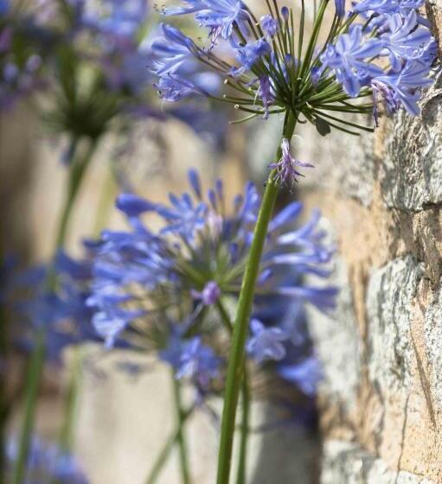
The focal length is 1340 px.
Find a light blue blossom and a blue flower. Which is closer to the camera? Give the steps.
Light blue blossom: pixel (405, 39), depth ≈ 73.1 cm
Blue flower: pixel (47, 463), depth ≈ 121.3 cm
Comparison: 73.1 < 121.3
Closer: light blue blossom
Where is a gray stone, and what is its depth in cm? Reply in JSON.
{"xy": [338, 341], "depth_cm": 99.8}
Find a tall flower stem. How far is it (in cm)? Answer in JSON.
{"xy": [72, 400], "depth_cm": 120.6}
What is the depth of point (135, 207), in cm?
89.9
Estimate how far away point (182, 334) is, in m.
0.938
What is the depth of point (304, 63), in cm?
75.2
